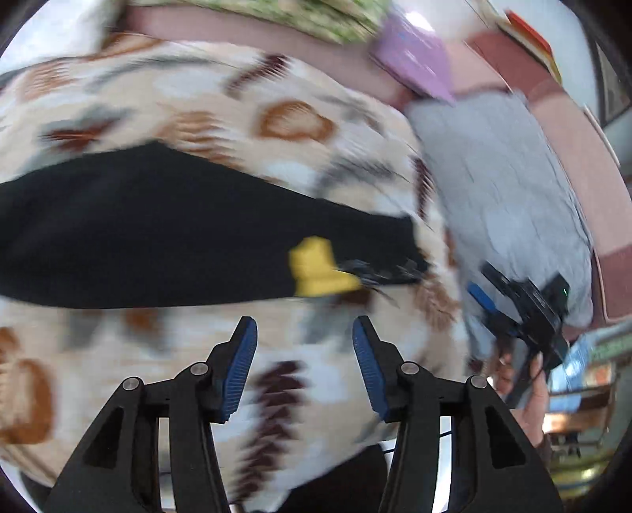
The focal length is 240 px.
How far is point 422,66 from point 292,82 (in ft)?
1.134

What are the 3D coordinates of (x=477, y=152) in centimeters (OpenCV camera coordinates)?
(38.2, -23.3, 39.6)

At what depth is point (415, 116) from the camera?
19.67 inches

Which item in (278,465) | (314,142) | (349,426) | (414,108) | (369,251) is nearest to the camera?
(278,465)

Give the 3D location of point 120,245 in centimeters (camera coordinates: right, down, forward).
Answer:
(-15.8, -1.1, 16.6)

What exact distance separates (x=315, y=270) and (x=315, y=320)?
0.051 metres

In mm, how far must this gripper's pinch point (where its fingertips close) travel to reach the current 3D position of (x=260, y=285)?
94

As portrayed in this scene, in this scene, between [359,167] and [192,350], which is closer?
[192,350]

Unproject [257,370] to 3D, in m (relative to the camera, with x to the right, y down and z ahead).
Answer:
(-0.041, 0.097, 0.193)

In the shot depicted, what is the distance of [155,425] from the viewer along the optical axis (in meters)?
0.057

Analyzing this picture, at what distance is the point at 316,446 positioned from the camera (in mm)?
190

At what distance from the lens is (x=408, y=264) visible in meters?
0.322

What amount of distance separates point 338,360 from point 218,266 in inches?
5.89

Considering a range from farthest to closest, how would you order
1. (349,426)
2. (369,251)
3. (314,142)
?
(314,142)
(369,251)
(349,426)

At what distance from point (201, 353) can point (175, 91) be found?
32.8 cm

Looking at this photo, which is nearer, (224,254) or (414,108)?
(224,254)

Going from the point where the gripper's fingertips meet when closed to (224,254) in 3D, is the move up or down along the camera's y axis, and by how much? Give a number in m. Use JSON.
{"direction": "up", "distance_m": 0.038}

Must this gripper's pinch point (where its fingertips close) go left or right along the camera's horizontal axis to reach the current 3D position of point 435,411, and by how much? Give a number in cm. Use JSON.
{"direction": "right", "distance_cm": 3.9}

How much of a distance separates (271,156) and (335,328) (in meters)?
0.217

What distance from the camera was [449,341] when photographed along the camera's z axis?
328 millimetres

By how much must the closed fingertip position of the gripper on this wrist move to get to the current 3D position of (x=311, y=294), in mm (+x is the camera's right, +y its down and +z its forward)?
(8, 2, 111)

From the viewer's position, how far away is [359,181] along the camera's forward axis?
0.347 meters

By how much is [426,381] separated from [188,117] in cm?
33.4

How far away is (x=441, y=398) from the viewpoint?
6.4 centimetres

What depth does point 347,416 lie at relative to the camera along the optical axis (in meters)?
0.214

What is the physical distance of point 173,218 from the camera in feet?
0.630

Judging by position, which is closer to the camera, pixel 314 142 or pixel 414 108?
pixel 314 142
